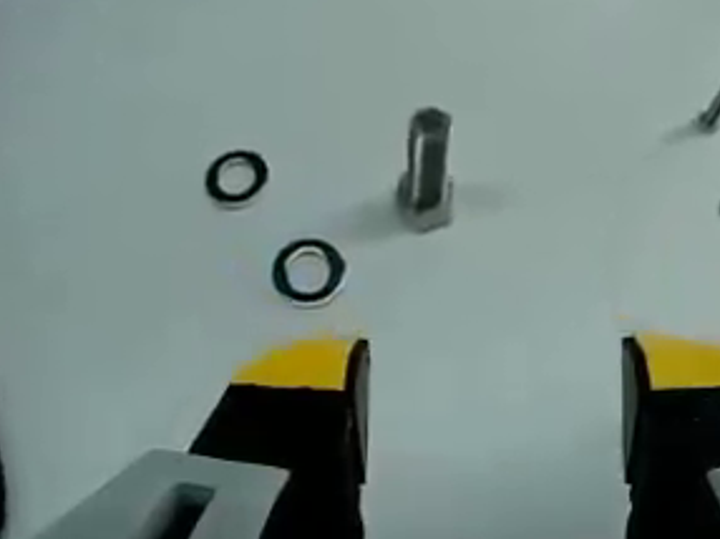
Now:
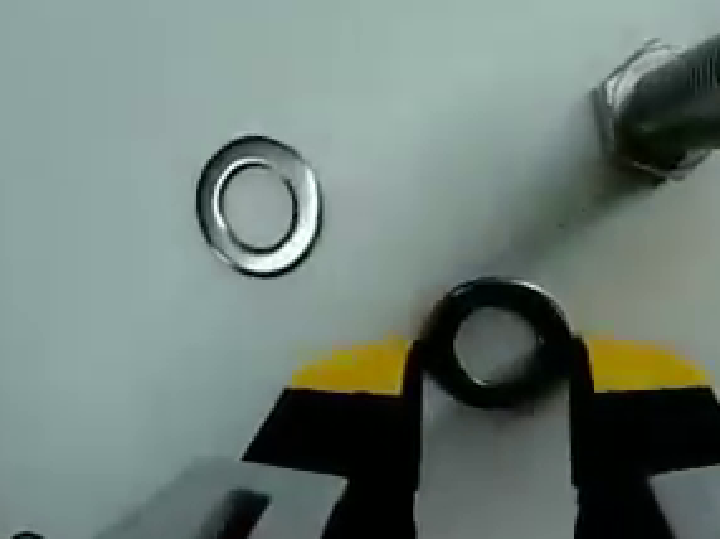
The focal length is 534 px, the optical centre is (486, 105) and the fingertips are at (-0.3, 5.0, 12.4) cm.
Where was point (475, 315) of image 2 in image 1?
[304, 249]
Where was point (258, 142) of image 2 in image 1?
[251, 155]
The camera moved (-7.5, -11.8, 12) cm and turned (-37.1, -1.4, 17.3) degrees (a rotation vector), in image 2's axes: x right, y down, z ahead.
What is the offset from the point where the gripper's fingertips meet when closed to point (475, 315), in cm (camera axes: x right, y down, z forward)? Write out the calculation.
Match in image 1: (304, 249)
Lens distortion: significant, but it mostly cancels in the depth
Corrected for the turn = (304, 249) rotated by (37.1, 1.4, -17.3) degrees = (314, -57)
Parallax in y = -57 − 315 = -372 px
Pixels from centre = -57 − 105 = -162 px
Depth = (focal length × move down − pixels from centre × move ahead) / parallax = (534 × (-11.8) − (-162) × 12) / (-372) = (-6301.2 − (-1944)) / (-372) = -4357.2 / (-372) = 11.7 cm
Right of the camera ≈ -0.3 cm
Down from the camera ≈ 4.8 cm
Offset = (right, down, depth) − fingertips = (-0.3, 4.8, 11.7) − (-0.3, 5.0, 12.4) = (0.0, -0.2, -0.7) cm
Is that point where the fingertips would close? yes
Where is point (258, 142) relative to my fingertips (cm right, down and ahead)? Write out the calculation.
Match in image 1: (251, 155)
Lens distortion: significant, but it mostly cancels in the depth
Corrected for the turn = (251, 155) rotated by (37.1, 1.4, -17.3) degrees = (211, -136)
Parallax in y = -136 − 142 = -278 px
Pixels from centre = -136 − 105 = -241 px
Depth = (focal length × move down − pixels from centre × move ahead) / parallax = (534 × (-11.8) − (-241) × 12) / (-278) = (-6301.2 − (-2892)) / (-278) = -3409.2 / (-278) = 12.3 cm
Right of the camera ≈ -5.6 cm
Down from the camera ≈ 0.9 cm
Offset = (right, down, depth) − fingertips = (-5.6, 0.9, 12.3) − (-0.3, 5.0, 12.4) = (-5.3, -4.1, -0.1) cm
Is that point where the fingertips would close? no
